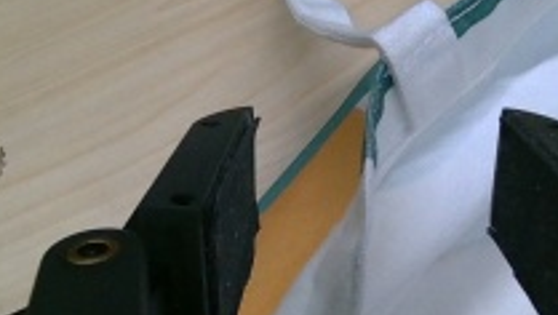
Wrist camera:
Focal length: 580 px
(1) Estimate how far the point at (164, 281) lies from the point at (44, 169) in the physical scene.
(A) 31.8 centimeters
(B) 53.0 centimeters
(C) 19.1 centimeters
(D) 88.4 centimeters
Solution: C
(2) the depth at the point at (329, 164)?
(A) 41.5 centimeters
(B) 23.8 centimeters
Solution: B
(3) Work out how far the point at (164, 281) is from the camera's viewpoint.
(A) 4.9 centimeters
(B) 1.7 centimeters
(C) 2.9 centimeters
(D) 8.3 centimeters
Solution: D
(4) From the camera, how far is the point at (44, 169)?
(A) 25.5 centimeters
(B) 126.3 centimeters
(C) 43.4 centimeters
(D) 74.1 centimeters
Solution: A
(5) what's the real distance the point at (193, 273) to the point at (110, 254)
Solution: 1.2 centimeters
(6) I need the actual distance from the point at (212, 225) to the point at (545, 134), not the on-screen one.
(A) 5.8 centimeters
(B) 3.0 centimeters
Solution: A
